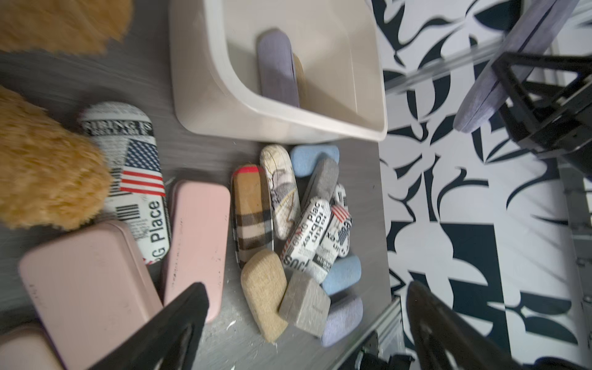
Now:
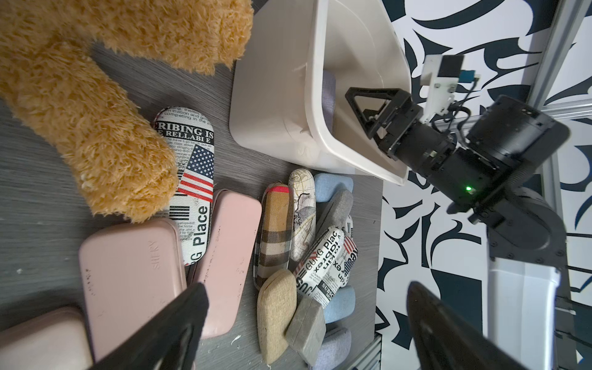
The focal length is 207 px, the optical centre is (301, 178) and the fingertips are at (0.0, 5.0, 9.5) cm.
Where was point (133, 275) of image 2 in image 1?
[82, 282]
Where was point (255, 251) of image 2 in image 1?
[233, 237]
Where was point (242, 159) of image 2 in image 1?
[201, 147]
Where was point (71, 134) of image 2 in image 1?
out of view
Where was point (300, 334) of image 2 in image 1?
[292, 309]
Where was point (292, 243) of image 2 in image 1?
[273, 223]
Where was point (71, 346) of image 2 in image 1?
[37, 357]
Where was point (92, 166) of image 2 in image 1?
out of view
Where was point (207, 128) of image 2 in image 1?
[140, 119]
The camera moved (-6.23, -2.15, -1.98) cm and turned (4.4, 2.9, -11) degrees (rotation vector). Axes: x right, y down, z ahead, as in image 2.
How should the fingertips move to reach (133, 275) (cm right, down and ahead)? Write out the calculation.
Same point in image 1: (82, 282)
Lens distortion: small
With the camera's turn undone = (82, 282) rotated by (-4.4, -2.9, 11) degrees = (30, 260)
Shift in x = 30 - 133 = -103 px
Pixels from centre = 30 - 301 = -271 px
Depth = (focal length × move right - pixels from centre × move ahead) / shift = (207 × (-6.23) - (-271) × (-1.98)) / (-103) = (-1289.61 - 536.58) / (-103) = -1826.19 / (-103) = 17.7 cm
Right of the camera ≈ -14.4 cm
Down from the camera ≈ 7.9 cm
Offset = (right, down, depth) - fingertips = (-14.4, 7.9, 17.7) - (0.0, 5.0, 9.5) = (-14.4, 2.9, 8.2) cm
Is that point where the fingertips would close? no
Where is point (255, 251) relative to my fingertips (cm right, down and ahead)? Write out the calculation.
Same point in image 1: (233, 237)
Lens distortion: small
With the camera's turn undone = (233, 237) rotated by (-4.4, -2.9, 11) degrees = (207, 240)
Shift in x = 207 - 255 = -48 px
Pixels from centre = 207 - 301 = -94 px
Depth = (focal length × move right - pixels from centre × move ahead) / shift = (207 × (-6.23) - (-94) × (-1.98)) / (-48) = (-1289.61 - 186.12) / (-48) = -1475.73 / (-48) = 30.7 cm
Right of the camera ≈ -6.8 cm
Down from the camera ≈ 10.2 cm
Offset = (right, down, depth) - fingertips = (-6.8, 10.2, 30.7) - (0.0, 5.0, 9.5) = (-6.8, 5.2, 21.2) cm
Is that point where the fingertips would close? no
